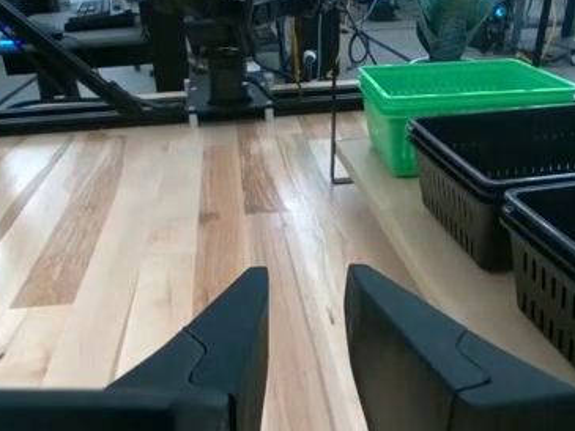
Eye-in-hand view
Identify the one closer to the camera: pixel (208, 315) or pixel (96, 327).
Pixel (208, 315) sits closer.
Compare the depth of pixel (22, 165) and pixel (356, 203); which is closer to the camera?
That's pixel (356, 203).
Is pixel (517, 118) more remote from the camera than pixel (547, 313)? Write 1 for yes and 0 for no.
1
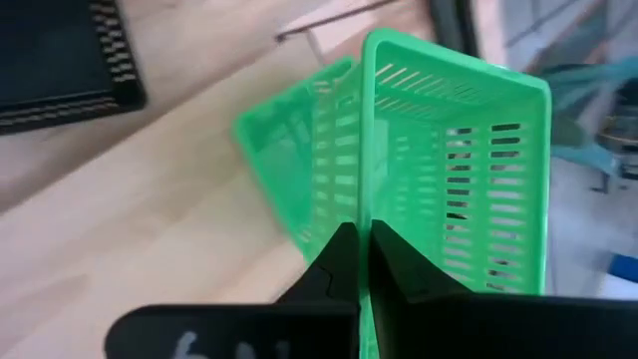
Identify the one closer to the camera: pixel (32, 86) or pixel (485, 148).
Pixel (485, 148) sits closer.
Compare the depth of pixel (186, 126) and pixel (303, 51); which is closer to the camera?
That's pixel (186, 126).
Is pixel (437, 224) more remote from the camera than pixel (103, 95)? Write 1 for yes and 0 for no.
0
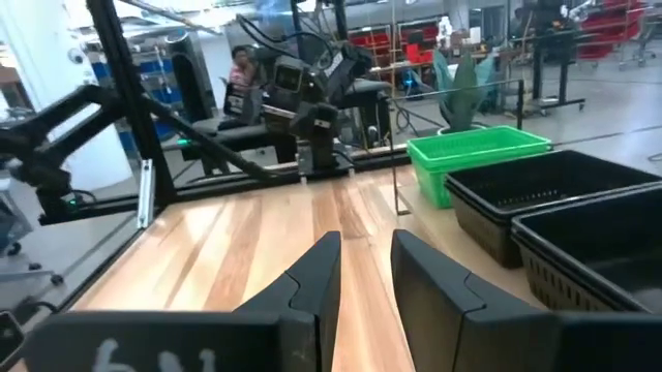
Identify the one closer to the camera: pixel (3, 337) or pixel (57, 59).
Pixel (3, 337) sits closer.
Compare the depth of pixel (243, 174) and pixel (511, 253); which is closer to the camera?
That's pixel (511, 253).
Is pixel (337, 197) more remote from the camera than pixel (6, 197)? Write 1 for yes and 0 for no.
0
